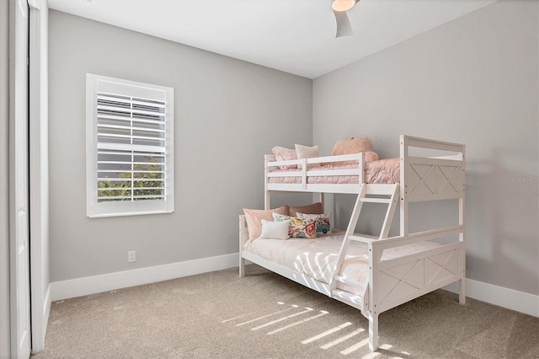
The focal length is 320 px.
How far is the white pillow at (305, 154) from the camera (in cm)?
351.6
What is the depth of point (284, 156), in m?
3.64
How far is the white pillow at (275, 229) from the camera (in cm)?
338.7
